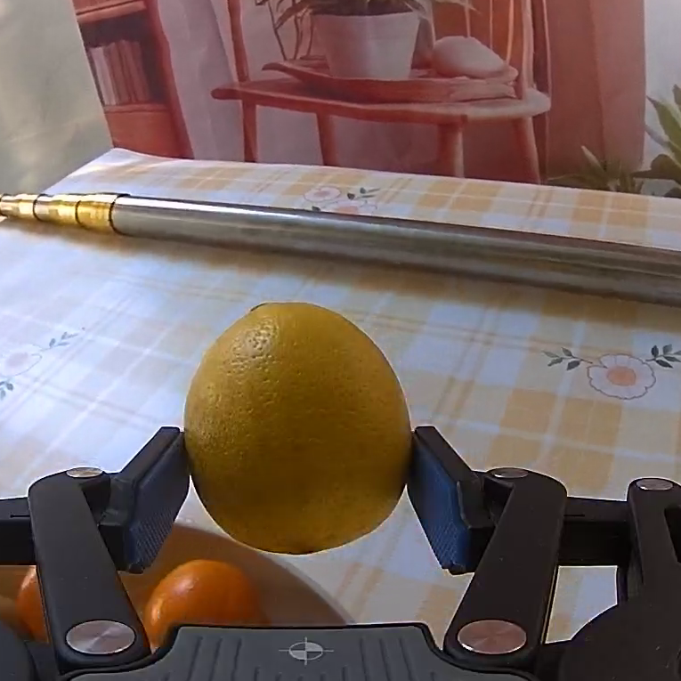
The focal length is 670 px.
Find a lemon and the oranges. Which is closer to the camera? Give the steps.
Lemon: at (298, 426), depth ≈ 11.7 cm
Oranges: at (200, 600), depth ≈ 17.8 cm
Comparison: 11.7 < 17.8
Closer: lemon
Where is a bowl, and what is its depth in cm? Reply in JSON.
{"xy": [303, 591], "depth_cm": 18.4}
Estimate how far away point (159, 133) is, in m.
1.016
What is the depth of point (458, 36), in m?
0.695
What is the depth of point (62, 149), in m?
1.310
